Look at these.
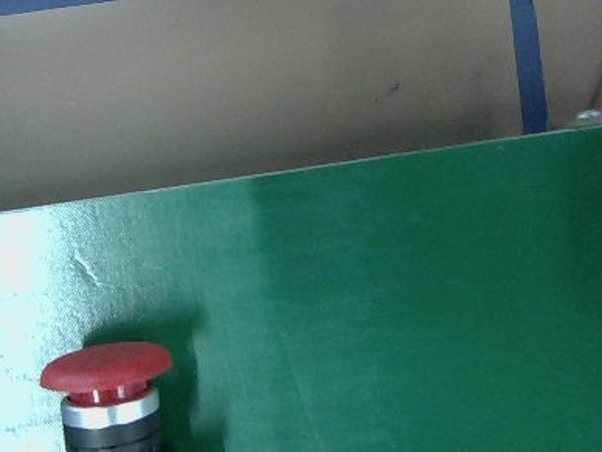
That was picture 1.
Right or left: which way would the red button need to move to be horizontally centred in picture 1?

right

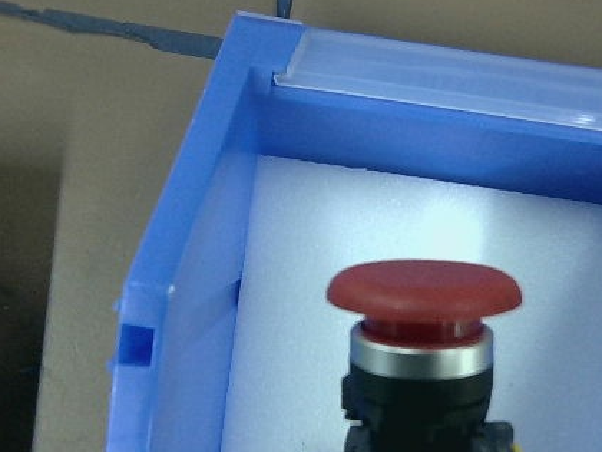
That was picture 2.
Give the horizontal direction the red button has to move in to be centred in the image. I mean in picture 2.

left

